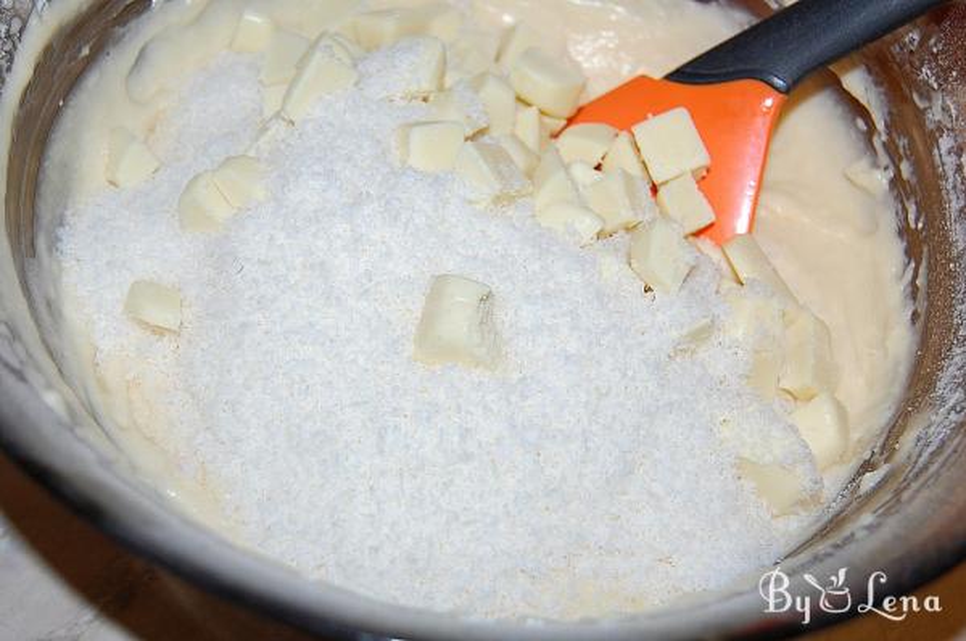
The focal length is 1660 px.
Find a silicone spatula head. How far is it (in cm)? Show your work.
Position in the image: (718, 129)
Opposite edges: (627, 82), (762, 174)
Span in the image = √((762 − 627)² + (174 − 82)²) = 163 px
Real span ≈ 4.2 cm
Depth = focal length × real span ÷ span in the image = 1660 × 4.2 ÷ 163 = 42.8 cm
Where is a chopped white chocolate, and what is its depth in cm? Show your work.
Position in the image: (458, 324)
Opposite edges: (453, 274), (461, 364)
Span in the image = √((461 − 453)² + (364 − 274)²) = 90 px
Real span ≈ 1.9 cm
Depth = focal length × real span ÷ span in the image = 1660 × 1.9 ÷ 90 = 35.0 cm
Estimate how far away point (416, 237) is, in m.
0.373
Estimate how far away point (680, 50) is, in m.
0.459
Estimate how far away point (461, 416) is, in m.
0.355
